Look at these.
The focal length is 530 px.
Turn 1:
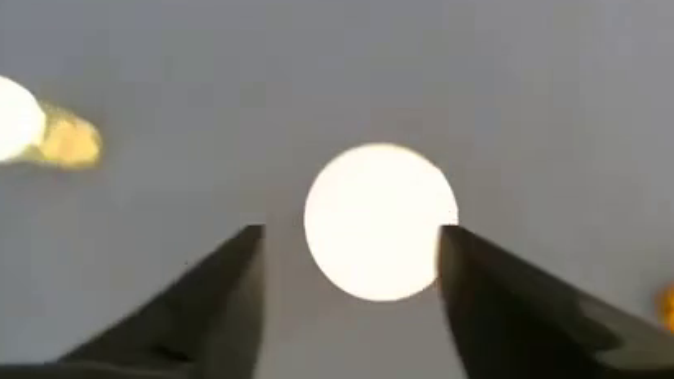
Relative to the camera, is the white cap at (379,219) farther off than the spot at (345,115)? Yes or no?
No.
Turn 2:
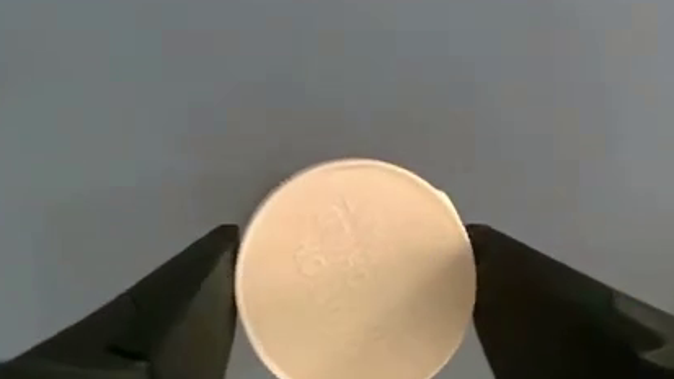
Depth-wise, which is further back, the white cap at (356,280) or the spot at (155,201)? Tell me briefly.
Probably the spot at (155,201).
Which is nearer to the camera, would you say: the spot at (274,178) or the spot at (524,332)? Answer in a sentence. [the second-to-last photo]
It's the spot at (524,332).
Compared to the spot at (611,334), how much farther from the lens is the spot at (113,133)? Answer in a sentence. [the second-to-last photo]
That's about 15cm.
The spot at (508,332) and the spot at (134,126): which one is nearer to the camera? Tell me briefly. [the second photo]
Going with the spot at (508,332).
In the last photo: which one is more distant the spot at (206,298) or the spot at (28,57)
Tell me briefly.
Looks like the spot at (28,57).
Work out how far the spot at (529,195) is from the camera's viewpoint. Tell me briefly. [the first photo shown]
Close to 22cm.
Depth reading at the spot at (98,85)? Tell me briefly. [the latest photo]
15cm or so.
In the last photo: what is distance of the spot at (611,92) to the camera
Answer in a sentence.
The spot at (611,92) sits about 17cm away.
